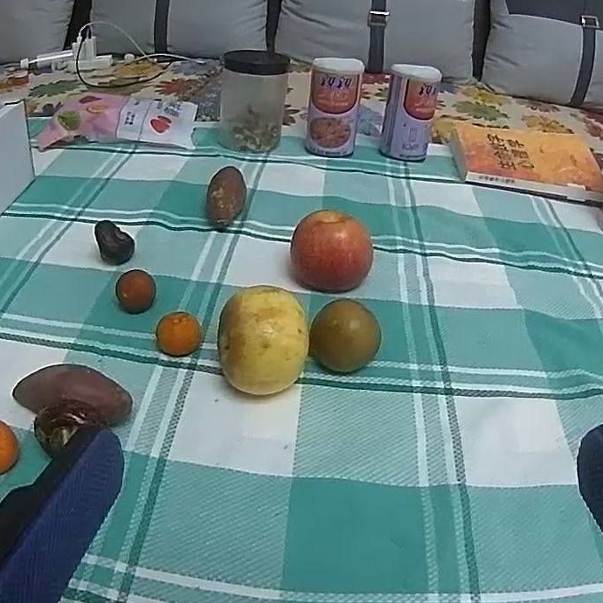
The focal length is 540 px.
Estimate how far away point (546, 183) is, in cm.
65.1
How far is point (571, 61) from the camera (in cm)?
134.0
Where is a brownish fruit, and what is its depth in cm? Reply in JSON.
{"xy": [225, 202], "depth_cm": 50.0}
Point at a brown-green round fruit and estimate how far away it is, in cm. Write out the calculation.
Position in the image: (346, 336)
Endpoints: (319, 361), (370, 311)
Size in the image = √((370 − 319)² + (361 − 311)²) = 71 px
Actual size ≈ 4.8 cm
Depth = focal length × actual size ÷ size in the image = 540 × 4.8 ÷ 71 = 36.5 cm
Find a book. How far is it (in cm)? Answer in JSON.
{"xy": [506, 158], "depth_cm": 68.0}
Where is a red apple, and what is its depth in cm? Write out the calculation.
Position in the image: (331, 249)
Endpoints: (290, 251), (372, 251)
Size in the image = 372 − 290 = 82 px
Actual size ≈ 6.6 cm
Depth = focal length × actual size ÷ size in the image = 540 × 6.6 ÷ 82 = 43.5 cm
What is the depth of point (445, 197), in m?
0.618
